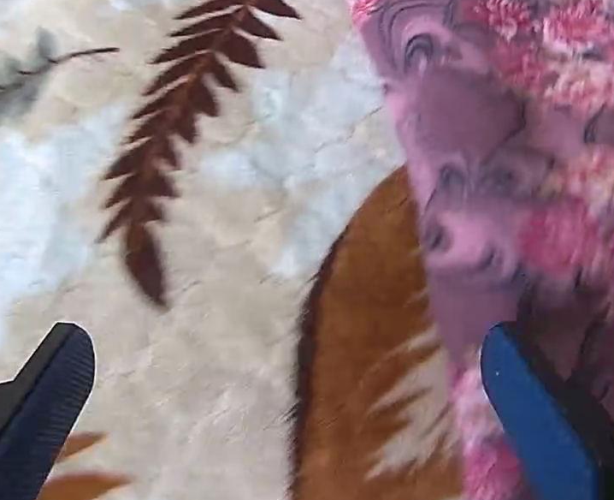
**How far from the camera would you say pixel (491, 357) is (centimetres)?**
10.8 centimetres or so.

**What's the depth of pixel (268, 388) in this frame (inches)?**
Close to 6.1 inches.

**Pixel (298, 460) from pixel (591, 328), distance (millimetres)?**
That's roughly 89 millimetres.

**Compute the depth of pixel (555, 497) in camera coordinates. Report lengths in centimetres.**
About 7.5 centimetres.

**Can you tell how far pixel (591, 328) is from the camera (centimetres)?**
It's roughly 12.1 centimetres from the lens.

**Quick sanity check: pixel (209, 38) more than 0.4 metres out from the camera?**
No

